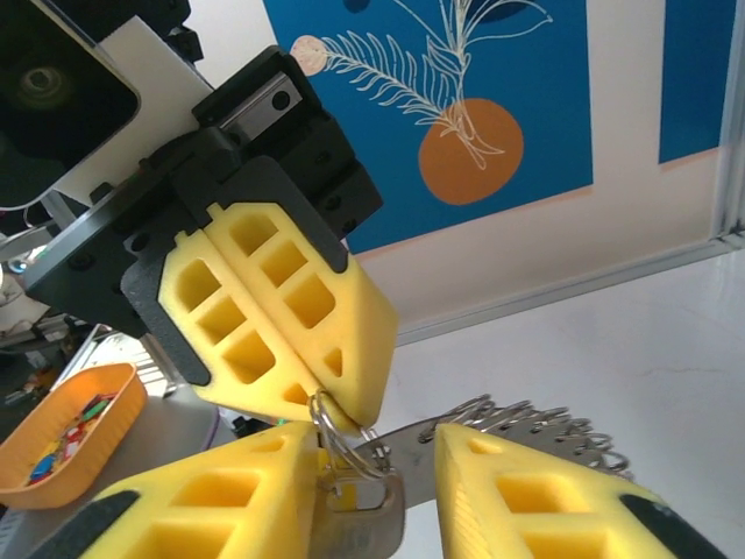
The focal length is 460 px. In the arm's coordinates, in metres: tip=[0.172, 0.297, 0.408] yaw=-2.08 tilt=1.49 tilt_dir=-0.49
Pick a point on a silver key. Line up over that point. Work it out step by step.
Silver key: at (362, 518)
Going straight down, the gripper lands at: (388, 474)
Error right in the picture: about -0.006 m
Error up in the picture: about -0.007 m
Picture right, in the arm's axes = (cos(yaw), sin(yaw)) = (cos(-2.08), sin(-2.08)) = (-0.487, -0.873)
Picture up, in the arm's axes = (-sin(yaw), cos(yaw)) = (0.873, -0.487)
Move = error right * picture right + error up * picture up = -0.006 * (-0.487, -0.873) + (-0.007) * (0.873, -0.487) = (-0.003, 0.009) m
New position = tip + move = (0.172, 0.297) + (-0.003, 0.009) = (0.169, 0.306) m
Distance to move = sqrt((-0.003)^2 + 0.009^2) = 0.009 m
Already lined up (within 0.02 m)? 0.009 < 0.02, so yes
